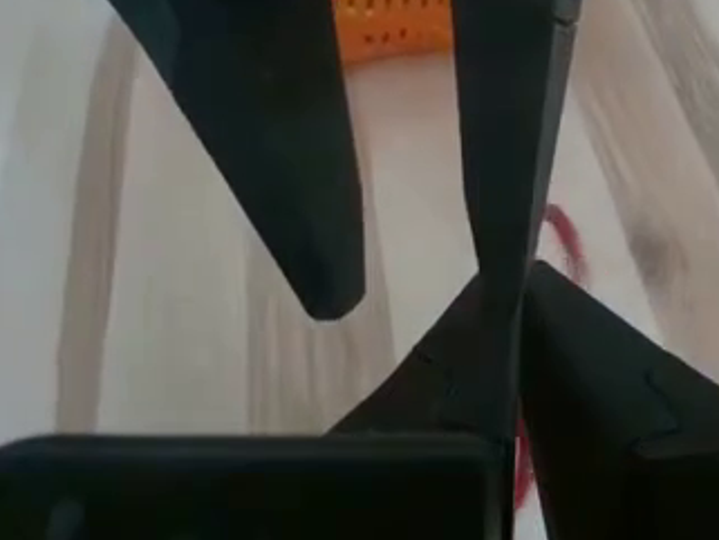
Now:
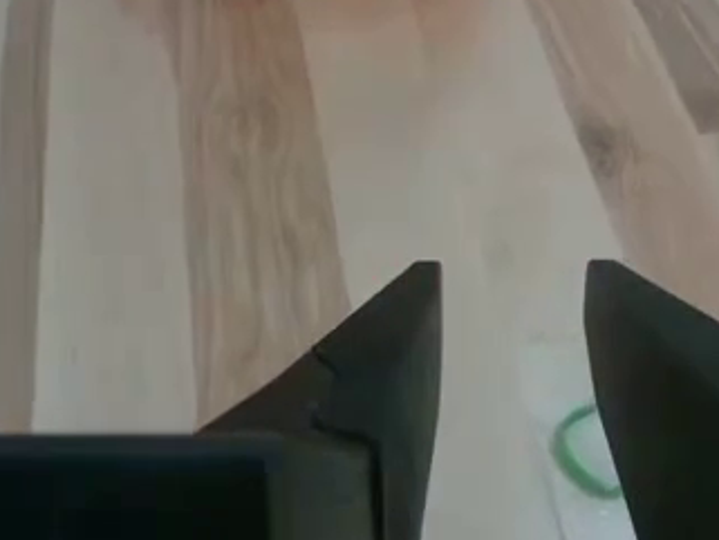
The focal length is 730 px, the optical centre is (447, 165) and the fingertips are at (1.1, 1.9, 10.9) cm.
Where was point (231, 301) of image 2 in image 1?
[289, 394]
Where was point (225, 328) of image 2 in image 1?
[281, 421]
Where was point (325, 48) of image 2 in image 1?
[387, 142]
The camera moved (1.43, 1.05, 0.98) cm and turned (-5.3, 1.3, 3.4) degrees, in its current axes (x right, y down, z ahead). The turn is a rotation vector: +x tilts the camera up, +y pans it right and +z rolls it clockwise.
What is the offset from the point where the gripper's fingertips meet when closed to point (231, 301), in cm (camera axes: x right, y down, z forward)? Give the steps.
Match in image 1: (289, 394)
Lens distortion: small
Corrected for the turn = (289, 394) rotated by (5.3, -1.3, -3.4) degrees = (287, 332)
Shift in x = 287 - 231 = 56 px
Pixels from centre = 287 - 447 = -160 px
Depth = (focal length · move right - pixels from centre · move ahead) / shift = (730 · 1.43 - (-160) · 0.98) / 56 = (1043.9 - (-156.8)) / 56 = 1200.7 / 56 = 21.4 cm
Right of the camera = (x - centre x) · depth / focal length = (231 - 447) · 21.4 / 730 = -6.3 cm
Down from the camera = (y - centre y) · depth / focal length = (301 - 165) · 21.4 / 730 = 4.0 cm
From the fingertips = (right, down, depth) - fingertips = (-6.3, 4.0, 21.4) - (1.1, 1.9, 10.9) = (-7.4, 2.1, 10.5) cm
Is that point where the fingertips would close? no
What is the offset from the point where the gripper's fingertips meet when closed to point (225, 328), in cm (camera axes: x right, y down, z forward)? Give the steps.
Match in image 1: (281, 421)
Lens distortion: small
Corrected for the turn = (281, 421) rotated by (5.3, -1.3, -3.4) degrees = (282, 358)
Shift in x = 282 - 225 = 57 px
Pixels from centre = 282 - 447 = -165 px
Depth = (focal length · move right - pixels from centre · move ahead) / shift = (730 · 1.43 - (-165) · 0.98) / 57 = (1043.9 - (-161.7)) / 57 = 1205.6 / 57 = 21.2 cm
Right of the camera = (x - centre x) · depth / focal length = (225 - 447) · 21.2 / 730 = -6.4 cm
Down from the camera = (y - centre y) · depth / focal length = (328 - 165) · 21.2 / 730 = 4.7 cm
From the fingertips = (right, down, depth) - fingertips = (-6.4, 4.7, 21.2) - (1.1, 1.9, 10.9) = (-7.5, 2.8, 10.3) cm
Is that point where the fingertips would close? no
